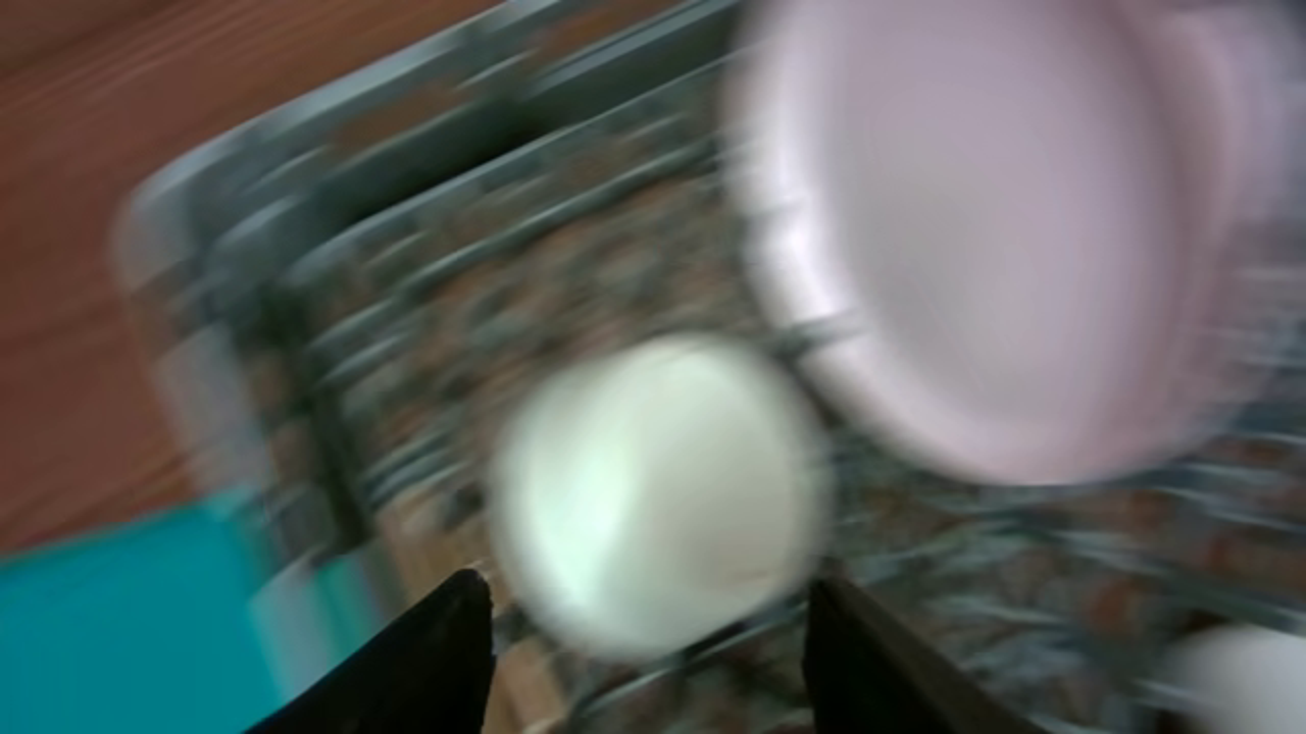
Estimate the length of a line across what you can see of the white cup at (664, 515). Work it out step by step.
True size: about 9.9 cm
Endpoints: (613, 356), (703, 635)
Apparent size = sqrt((703 - 613)^2 + (635 - 356)^2) = 293 px
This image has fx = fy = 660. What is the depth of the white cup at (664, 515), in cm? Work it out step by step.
Depth = focal length * true size / apparent size = 660 * 9.9 / 293 = 22.3 cm
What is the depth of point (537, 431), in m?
0.232
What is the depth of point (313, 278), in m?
0.323
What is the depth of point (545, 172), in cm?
33.7
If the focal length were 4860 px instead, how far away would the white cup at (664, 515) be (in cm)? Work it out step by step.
Depth = focal length * true size / apparent size = 4860 * 9.9 / 293 = 164.2 cm
